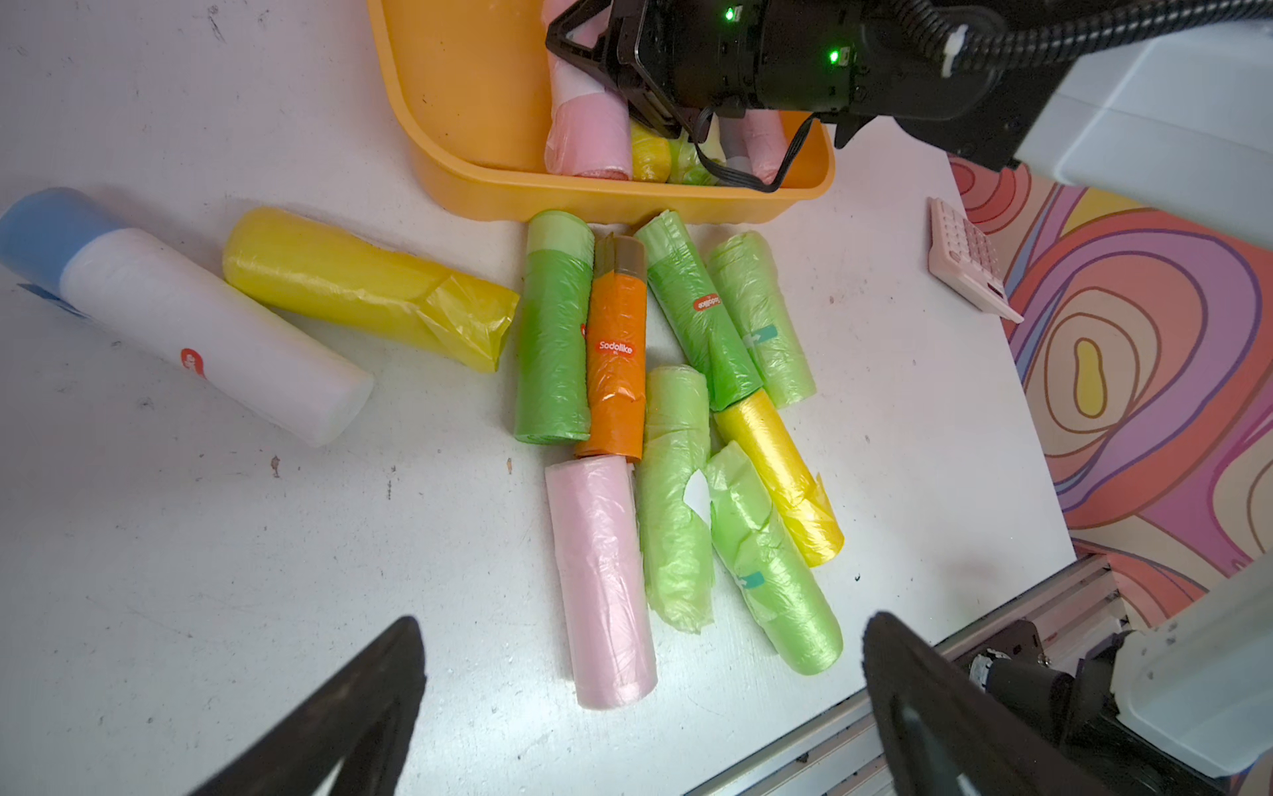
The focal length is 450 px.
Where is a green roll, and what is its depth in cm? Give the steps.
Position in the image: (758, 551)
Edges: (710, 462), (822, 670)
Span in pixels = sqrt((822 - 710)^2 + (670 - 462)^2) = 236 px
Actual span: about 15.7 cm
Distance from the camera = focal length * actual span / span in pixels = 450 * 15.7 / 236 = 29.9 cm
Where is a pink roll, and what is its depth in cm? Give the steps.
Position in the image: (590, 485)
Edges: (562, 587), (642, 577)
Span in pixels = sqrt((642 - 562)^2 + (587 - 577)^2) = 81 px
Actual span: about 4.7 cm
Distance from the camera = focal length * actual span / span in pixels = 450 * 4.7 / 81 = 26.1 cm
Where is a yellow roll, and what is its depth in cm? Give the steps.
Position in the image: (749, 424)
Edges: (737, 403), (834, 556)
Span in pixels = sqrt((834 - 737)^2 + (556 - 403)^2) = 181 px
Actual span: about 13.0 cm
Distance from the camera = focal length * actual span / span in pixels = 450 * 13.0 / 181 = 32.3 cm
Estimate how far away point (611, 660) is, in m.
0.245
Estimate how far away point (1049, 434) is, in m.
0.608
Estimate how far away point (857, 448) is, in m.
0.425
